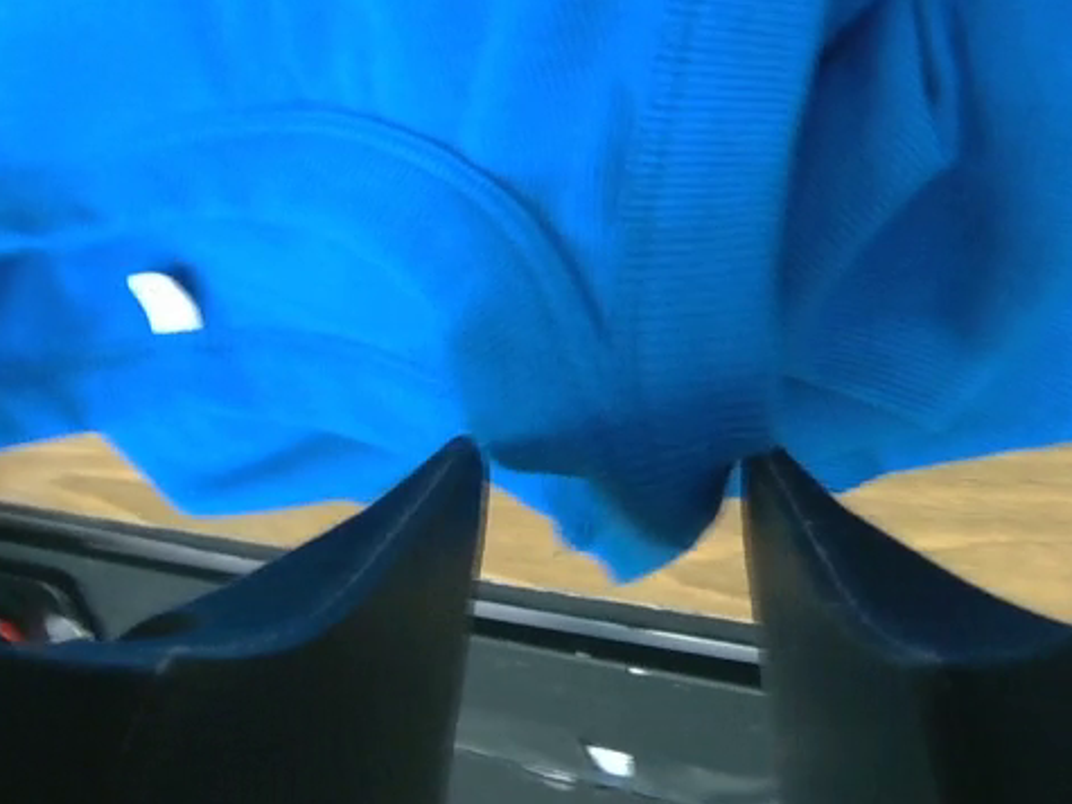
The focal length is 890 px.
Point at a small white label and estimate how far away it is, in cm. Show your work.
Location: (170, 306)
Edge pixels: (149, 271), (181, 330)
Apparent size = √((181 - 149)² + (330 - 271)²) = 67 px
Real size ≈ 1.6 cm
Depth = focal length × real size / apparent size = 890 × 1.6 / 67 = 21.3 cm
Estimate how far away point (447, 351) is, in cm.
15.6
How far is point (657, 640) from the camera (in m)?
0.291
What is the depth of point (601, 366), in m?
0.144
